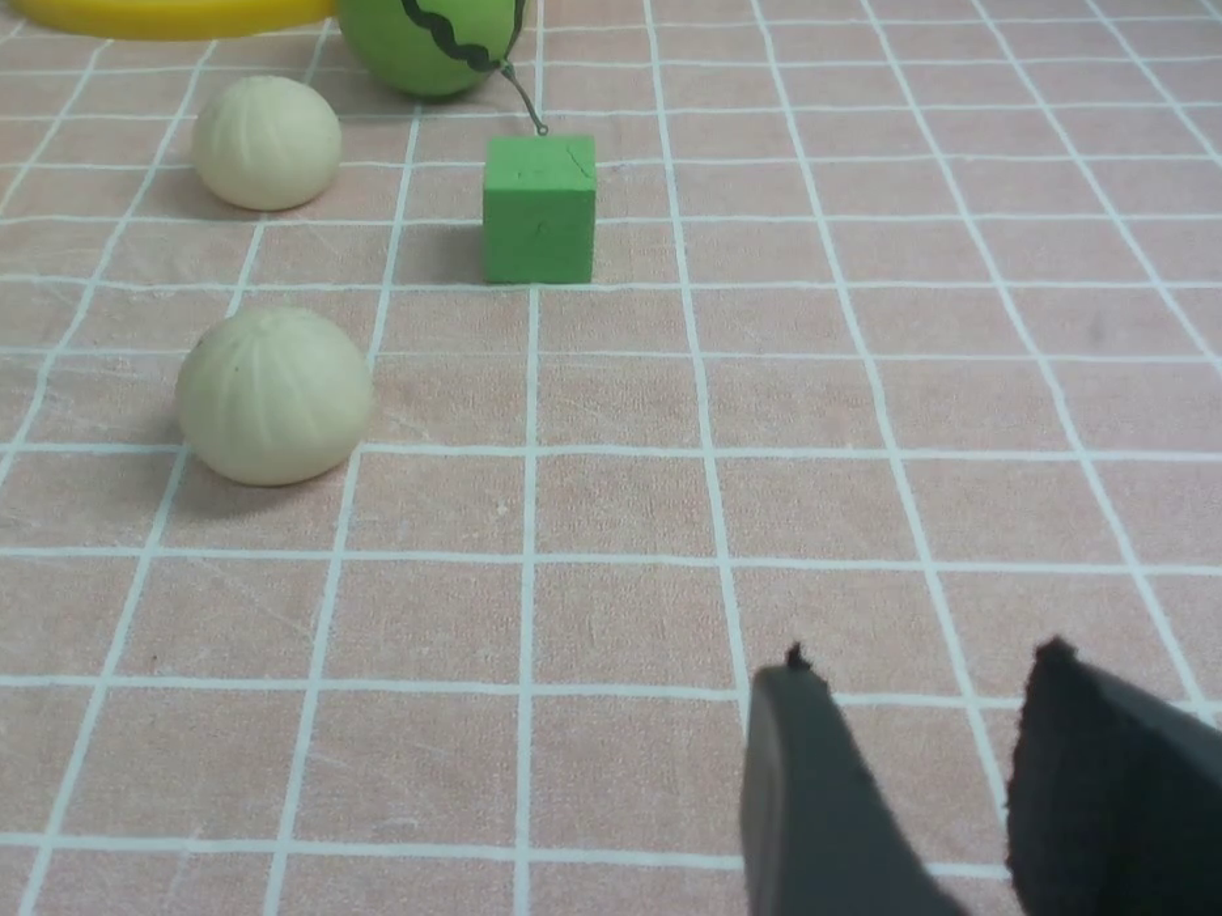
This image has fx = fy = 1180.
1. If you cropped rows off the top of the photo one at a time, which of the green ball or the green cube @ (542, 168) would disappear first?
the green ball
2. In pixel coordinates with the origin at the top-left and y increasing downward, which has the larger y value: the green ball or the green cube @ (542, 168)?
the green cube
